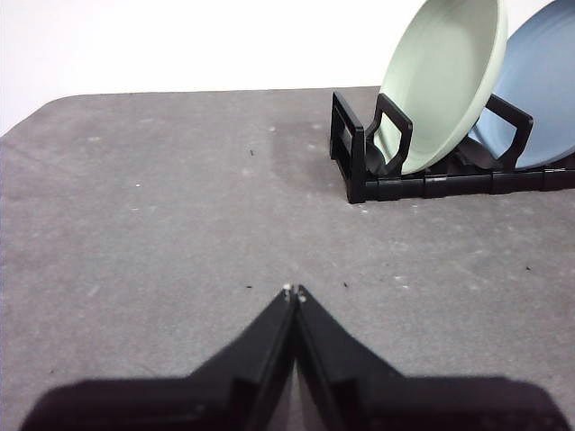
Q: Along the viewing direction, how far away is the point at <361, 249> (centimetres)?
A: 34.3
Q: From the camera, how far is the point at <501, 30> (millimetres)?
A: 334
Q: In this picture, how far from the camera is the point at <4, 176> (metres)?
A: 0.462
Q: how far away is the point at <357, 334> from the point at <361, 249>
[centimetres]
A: 9.1
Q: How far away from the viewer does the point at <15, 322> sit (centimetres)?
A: 28.1
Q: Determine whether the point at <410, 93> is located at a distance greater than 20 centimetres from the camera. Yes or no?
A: yes
